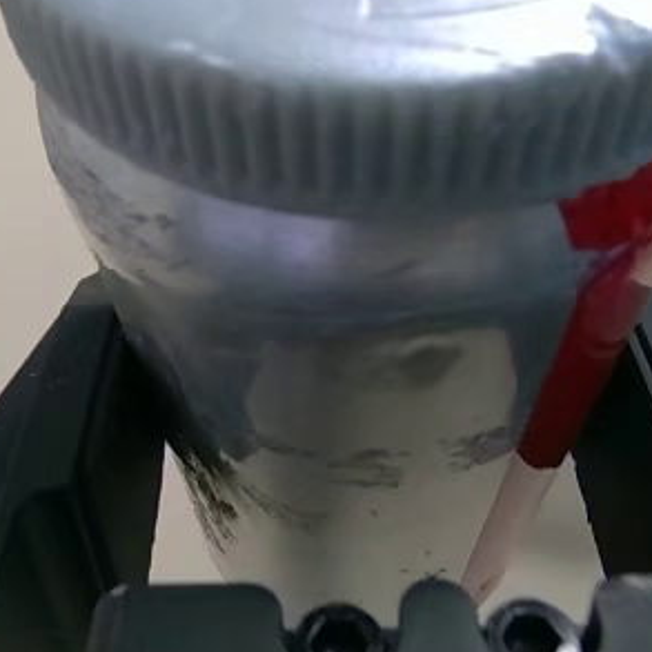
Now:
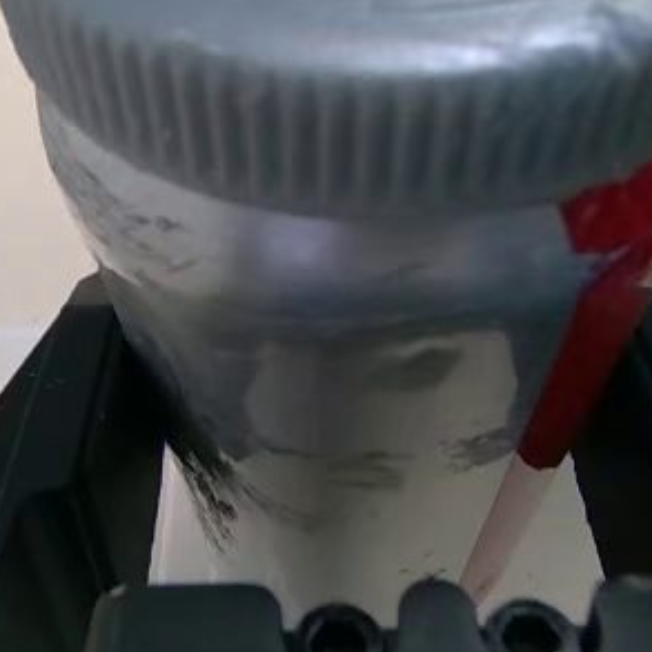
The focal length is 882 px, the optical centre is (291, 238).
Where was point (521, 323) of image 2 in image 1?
on the gripper
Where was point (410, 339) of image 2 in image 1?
on the gripper
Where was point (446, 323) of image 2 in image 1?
on the gripper
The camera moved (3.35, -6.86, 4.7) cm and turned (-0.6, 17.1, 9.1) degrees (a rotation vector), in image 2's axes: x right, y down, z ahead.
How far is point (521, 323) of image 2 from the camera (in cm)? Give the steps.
Match in image 1: it moves with the camera, so can't triangulate
Estimated depth ≈ 6.9 cm
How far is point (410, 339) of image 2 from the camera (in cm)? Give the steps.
Match in image 1: it moves with the camera, so can't triangulate
Estimated depth ≈ 6.9 cm
